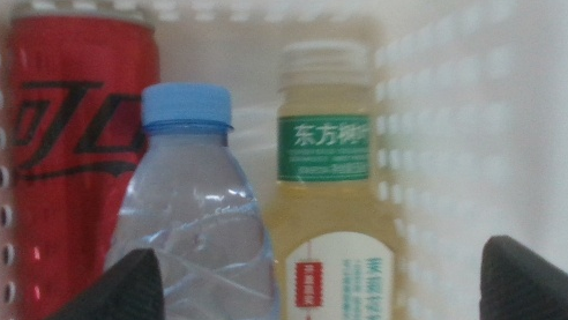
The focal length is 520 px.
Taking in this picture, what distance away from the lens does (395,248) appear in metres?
0.226

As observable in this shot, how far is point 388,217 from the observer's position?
0.229 m

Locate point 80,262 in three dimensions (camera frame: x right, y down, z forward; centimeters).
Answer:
(-8.5, 4.3, 22.6)

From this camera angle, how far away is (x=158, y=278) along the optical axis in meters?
0.122

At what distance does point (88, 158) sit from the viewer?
0.726 feet

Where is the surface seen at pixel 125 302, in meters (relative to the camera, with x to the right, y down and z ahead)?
(-0.030, 0.027, 0.102)

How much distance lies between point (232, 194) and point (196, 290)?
0.109 feet

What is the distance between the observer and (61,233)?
223 mm

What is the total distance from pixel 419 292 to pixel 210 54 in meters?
0.156

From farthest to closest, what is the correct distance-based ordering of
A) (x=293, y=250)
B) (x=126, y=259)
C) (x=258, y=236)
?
(x=293, y=250)
(x=258, y=236)
(x=126, y=259)

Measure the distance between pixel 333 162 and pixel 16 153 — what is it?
0.132 m

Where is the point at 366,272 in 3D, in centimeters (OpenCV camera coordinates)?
(3.5, 4.8, 22.2)

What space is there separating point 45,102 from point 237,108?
8.5 centimetres

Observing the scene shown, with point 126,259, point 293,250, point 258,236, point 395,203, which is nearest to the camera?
point 126,259

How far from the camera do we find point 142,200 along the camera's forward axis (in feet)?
0.586

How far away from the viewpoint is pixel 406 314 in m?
0.258

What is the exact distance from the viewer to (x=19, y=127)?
223 millimetres

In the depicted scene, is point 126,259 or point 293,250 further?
point 293,250

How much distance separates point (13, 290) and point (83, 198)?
0.054 meters

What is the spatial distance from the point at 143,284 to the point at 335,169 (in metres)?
0.123

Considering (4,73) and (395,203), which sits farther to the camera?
(395,203)

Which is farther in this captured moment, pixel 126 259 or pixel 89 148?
pixel 89 148

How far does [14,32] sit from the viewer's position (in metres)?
0.226
